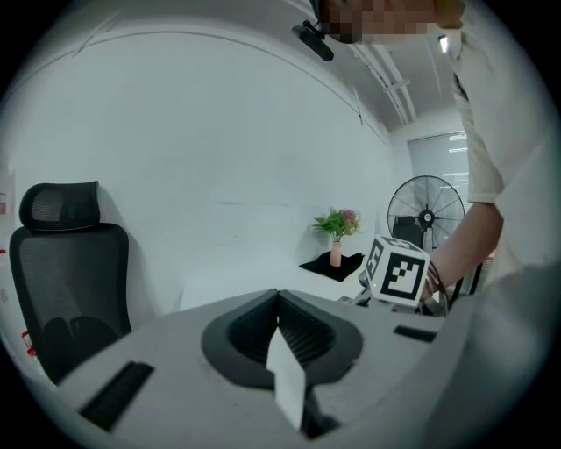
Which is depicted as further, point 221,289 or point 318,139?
point 318,139

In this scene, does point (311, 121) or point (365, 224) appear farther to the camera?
point (365, 224)

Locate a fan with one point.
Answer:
(427, 210)

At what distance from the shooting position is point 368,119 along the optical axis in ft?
4.193

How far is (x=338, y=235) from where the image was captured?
0.677 m

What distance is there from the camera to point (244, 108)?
485 millimetres

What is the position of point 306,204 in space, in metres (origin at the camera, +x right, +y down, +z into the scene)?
(0.134, -0.103, 0.691)

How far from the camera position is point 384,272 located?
0.413ft

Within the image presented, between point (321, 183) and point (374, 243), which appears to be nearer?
point (374, 243)

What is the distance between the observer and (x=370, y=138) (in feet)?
4.075

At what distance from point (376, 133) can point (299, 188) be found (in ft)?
5.915

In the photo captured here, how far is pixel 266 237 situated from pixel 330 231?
1.046 feet

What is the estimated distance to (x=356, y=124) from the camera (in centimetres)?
105.3

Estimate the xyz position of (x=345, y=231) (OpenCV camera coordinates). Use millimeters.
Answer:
(345, 37, 663)

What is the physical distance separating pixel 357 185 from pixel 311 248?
2.354 feet

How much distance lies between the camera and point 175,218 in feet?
1.266

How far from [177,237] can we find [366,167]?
5.075 ft

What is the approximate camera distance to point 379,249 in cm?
14.8
